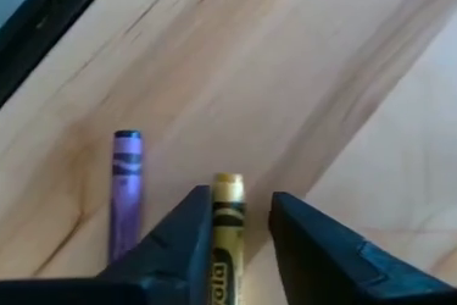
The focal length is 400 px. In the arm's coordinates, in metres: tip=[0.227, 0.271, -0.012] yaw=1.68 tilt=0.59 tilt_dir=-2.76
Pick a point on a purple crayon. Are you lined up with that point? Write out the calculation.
Purple crayon: at (126, 189)
Going straight down, the gripper lands at: (255, 205)
Error right in the image ≈ -0.037 m
Error up in the image ≈ 0.005 m
Image right, in the arm's axes = (cos(yaw), sin(yaw)) = (cos(1.68), sin(1.68)) = (-0.109, 0.994)
Image up, in the arm's axes = (-sin(yaw), cos(yaw)) = (-0.994, -0.109)
Move = error right × image right + error up × image up = -0.037 × (-0.109, 0.994) + 0.005 × (-0.994, -0.109) = (-0.001, -0.037) m
Goal = tip + move = (0.227, 0.271) + (-0.001, -0.037) = (0.226, 0.234) m
Length of the move = √((-0.001)² + (-0.037)²) = 0.037 m
Lined up (within 0.02 m)? 0.037 ≥ 0.02, so no
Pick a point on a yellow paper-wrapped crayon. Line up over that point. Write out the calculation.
Yellow paper-wrapped crayon: at (227, 238)
Going straight down, the gripper lands at: (255, 205)
Error right in the image ≈ -0.007 m
Error up in the image ≈ -0.008 m
Image right, in the arm's axes = (cos(yaw), sin(yaw)) = (cos(1.68), sin(1.68)) = (-0.109, 0.994)
Image up, in the arm's axes = (-sin(yaw), cos(yaw)) = (-0.994, -0.109)
Move = error right × image right + error up × image up = -0.007 × (-0.109, 0.994) + (-0.008) × (-0.994, -0.109) = (0.009, -0.006) m
Goal = tip + move = (0.227, 0.271) + (0.009, -0.006) = (0.236, 0.265) m
Length of the move = √(0.009² + (-0.006)²) = 0.011 m
Lined up before moving (within 0.02 m)? 0.011 < 0.02, so yes
